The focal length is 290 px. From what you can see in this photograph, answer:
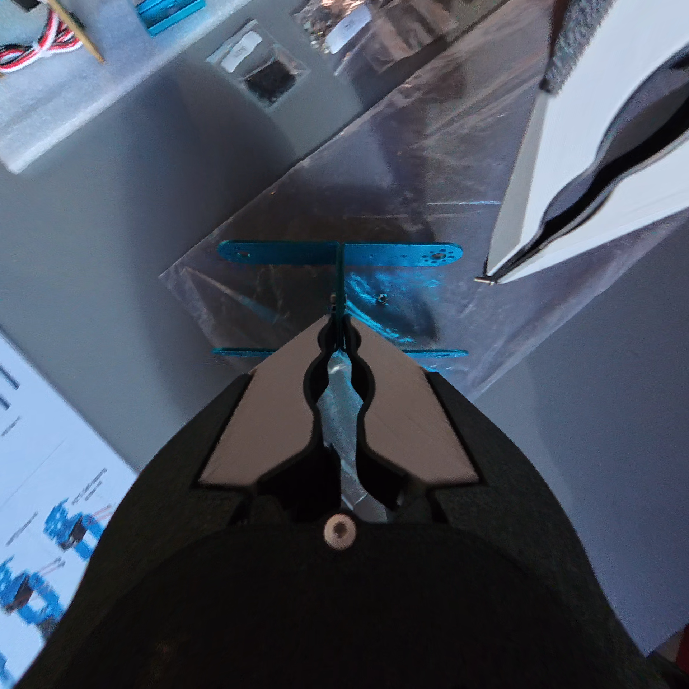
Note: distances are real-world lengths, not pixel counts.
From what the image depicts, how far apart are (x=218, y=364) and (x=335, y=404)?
7.3cm

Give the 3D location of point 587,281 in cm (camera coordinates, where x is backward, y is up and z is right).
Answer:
(-16.4, 3.6, 13.8)

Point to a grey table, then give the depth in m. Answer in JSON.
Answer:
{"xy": [112, 209], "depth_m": 0.184}

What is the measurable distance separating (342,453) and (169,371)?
11.1 centimetres

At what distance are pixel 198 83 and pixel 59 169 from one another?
0.107m

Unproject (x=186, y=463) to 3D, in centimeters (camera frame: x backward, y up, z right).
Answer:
(-6.7, -2.8, -3.7)

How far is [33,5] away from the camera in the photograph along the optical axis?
181 mm

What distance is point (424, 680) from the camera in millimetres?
37

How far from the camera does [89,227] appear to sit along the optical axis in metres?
0.183

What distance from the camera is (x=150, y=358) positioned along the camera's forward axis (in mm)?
171

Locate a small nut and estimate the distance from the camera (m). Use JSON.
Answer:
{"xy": [381, 298], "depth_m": 0.168}

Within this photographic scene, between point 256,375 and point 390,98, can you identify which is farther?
point 390,98

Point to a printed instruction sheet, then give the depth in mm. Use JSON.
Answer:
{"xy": [41, 466], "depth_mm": 165}

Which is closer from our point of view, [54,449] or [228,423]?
[228,423]

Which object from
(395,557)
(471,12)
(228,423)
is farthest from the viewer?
(471,12)

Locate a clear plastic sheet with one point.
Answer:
(429, 179)

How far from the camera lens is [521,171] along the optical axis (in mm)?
101

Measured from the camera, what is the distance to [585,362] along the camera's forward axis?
16.0 cm

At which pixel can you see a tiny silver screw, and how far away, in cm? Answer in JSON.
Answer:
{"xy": [484, 280], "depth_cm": 13.8}

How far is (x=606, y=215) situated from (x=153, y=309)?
0.219m

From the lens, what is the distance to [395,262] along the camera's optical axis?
16.0 centimetres

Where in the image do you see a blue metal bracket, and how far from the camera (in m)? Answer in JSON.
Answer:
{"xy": [337, 276], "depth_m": 0.138}

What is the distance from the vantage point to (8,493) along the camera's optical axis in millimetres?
164
